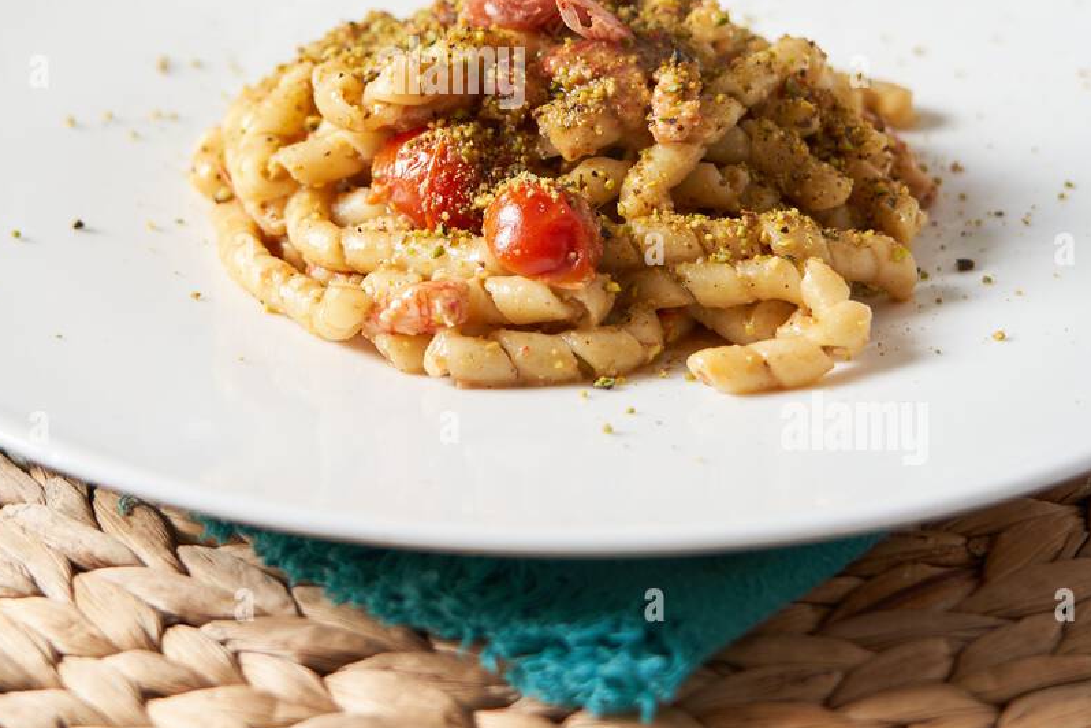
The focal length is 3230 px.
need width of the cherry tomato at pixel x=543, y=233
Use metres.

Approximately 0.02 m.

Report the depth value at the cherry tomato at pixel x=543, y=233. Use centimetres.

I'd estimate 61 cm.

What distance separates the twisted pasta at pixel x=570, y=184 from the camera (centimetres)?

Around 63 cm.

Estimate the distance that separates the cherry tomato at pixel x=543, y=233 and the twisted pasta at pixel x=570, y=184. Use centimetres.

About 2 cm.

